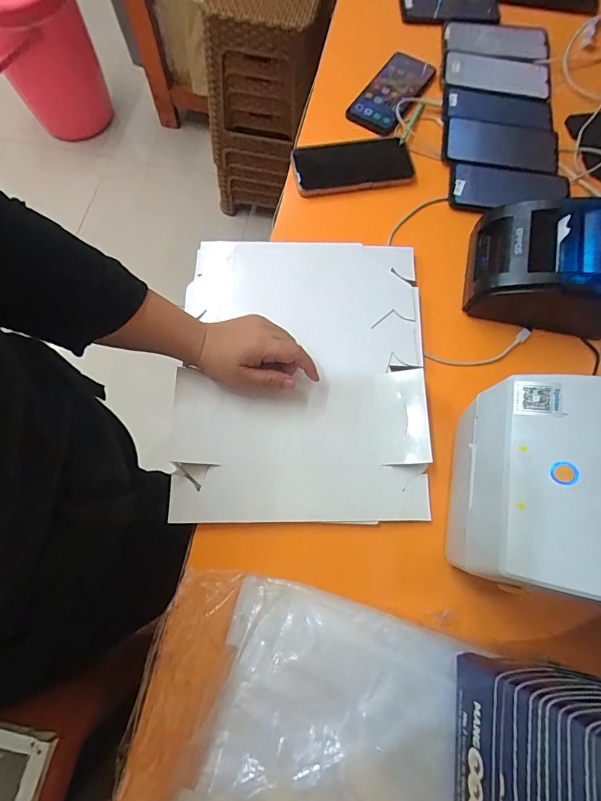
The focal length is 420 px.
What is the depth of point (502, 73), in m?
0.648
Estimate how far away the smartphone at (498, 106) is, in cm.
63.4
